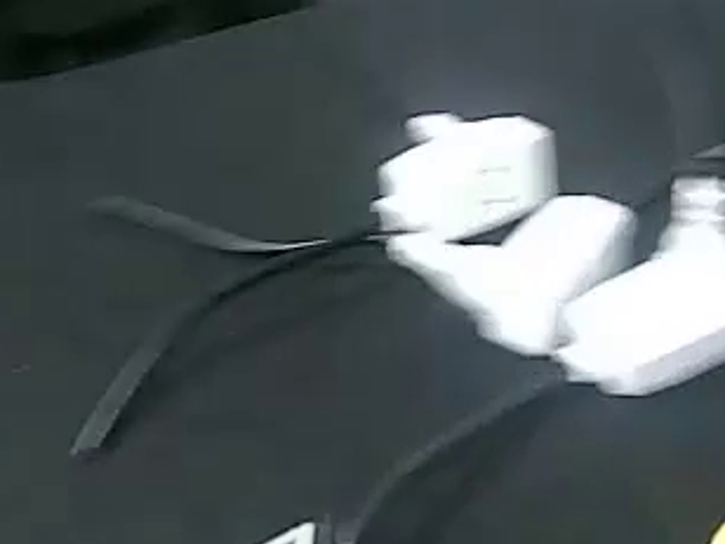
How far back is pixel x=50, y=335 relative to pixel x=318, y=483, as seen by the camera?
Roughly 52 millimetres
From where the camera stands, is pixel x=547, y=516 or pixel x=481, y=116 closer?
Pixel x=547, y=516
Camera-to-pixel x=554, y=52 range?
Roughly 429 millimetres
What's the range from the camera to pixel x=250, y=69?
Roughly 442 millimetres
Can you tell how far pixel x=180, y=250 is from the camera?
Roughly 369 millimetres
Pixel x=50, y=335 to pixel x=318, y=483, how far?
Roughly 109 millimetres
